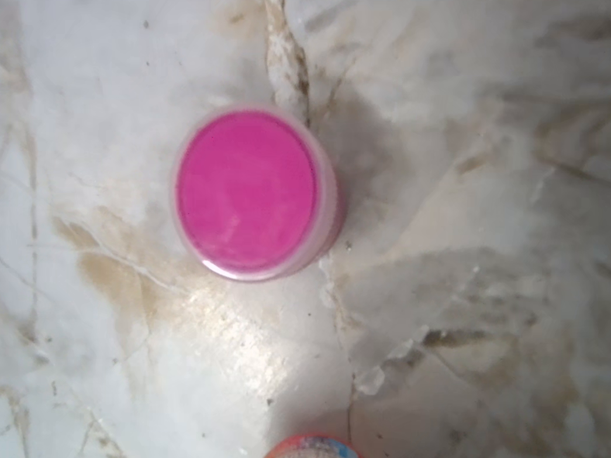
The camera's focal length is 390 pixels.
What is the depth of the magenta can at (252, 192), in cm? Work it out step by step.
Physical span ≈ 3.3 cm
Opposite edges: (174, 214), (334, 170)
Span in pixels = √((334 - 174)² + (214 - 170)²) = 166 px
Depth = focal length × physical span / span in pixels = 390 × 3.3 / 166 = 7.8 cm
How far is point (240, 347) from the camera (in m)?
0.116
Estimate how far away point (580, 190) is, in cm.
9.6
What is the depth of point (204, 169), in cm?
7.8
